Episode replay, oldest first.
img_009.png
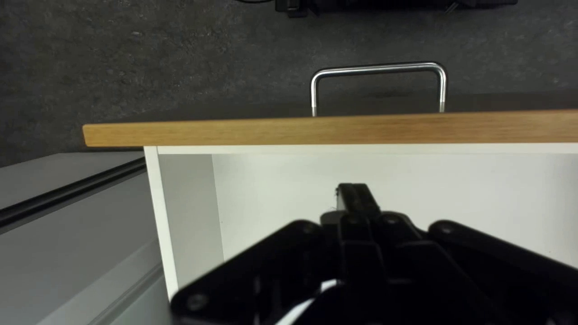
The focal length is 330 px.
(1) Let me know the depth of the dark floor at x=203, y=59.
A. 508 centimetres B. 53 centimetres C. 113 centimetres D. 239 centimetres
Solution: C.
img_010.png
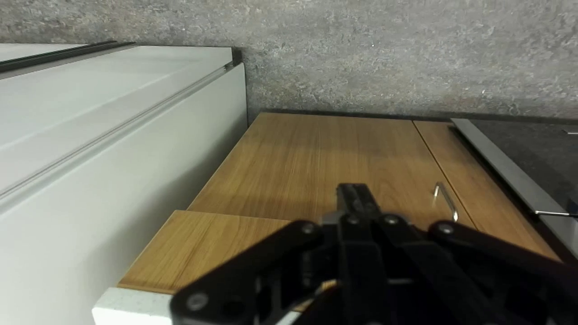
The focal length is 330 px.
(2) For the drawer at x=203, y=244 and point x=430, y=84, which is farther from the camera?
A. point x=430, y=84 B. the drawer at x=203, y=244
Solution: A.
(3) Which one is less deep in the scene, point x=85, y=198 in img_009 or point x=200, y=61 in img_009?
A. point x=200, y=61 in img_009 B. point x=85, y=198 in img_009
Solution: B.
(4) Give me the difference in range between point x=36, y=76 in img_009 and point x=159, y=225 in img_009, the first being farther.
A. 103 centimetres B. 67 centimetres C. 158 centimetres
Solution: A.
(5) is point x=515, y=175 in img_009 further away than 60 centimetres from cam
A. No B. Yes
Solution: A.
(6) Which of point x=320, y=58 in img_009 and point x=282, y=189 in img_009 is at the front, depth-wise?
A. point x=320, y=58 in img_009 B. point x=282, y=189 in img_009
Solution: B.
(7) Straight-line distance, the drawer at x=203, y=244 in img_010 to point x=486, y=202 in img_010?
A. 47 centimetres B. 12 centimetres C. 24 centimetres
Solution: A.
